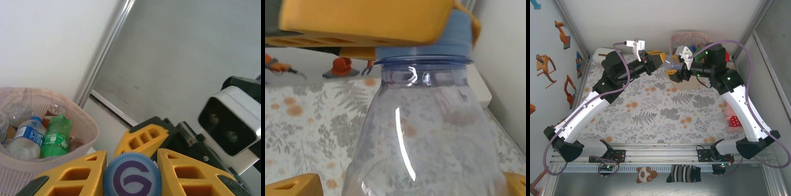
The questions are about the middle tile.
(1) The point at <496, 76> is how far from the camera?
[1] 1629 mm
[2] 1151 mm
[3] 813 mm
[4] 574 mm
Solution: 3
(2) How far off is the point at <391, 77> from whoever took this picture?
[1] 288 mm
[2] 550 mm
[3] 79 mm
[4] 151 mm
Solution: 3
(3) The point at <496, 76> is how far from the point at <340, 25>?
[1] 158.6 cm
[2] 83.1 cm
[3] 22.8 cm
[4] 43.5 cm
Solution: 2
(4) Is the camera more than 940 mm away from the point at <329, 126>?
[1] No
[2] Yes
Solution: 1
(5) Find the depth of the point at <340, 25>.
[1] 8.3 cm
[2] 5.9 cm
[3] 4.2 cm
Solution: 2
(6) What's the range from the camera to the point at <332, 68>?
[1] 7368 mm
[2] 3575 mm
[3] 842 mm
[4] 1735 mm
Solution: 3
